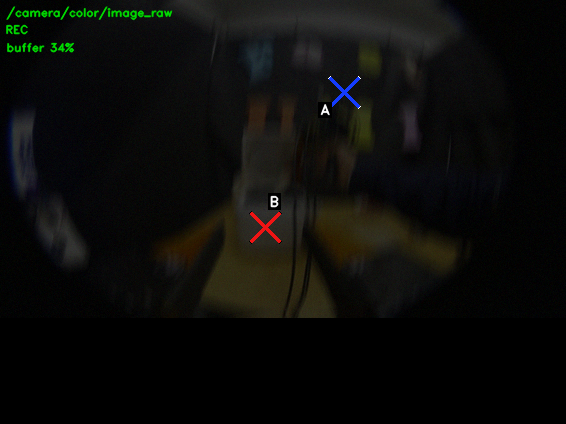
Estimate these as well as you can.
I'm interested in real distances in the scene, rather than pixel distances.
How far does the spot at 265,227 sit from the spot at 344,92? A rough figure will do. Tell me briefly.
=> Best guess: 1047mm.
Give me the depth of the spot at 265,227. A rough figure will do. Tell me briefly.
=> The spot at 265,227 sits about 390mm away.
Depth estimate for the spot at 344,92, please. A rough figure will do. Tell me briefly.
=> That's 1009mm.
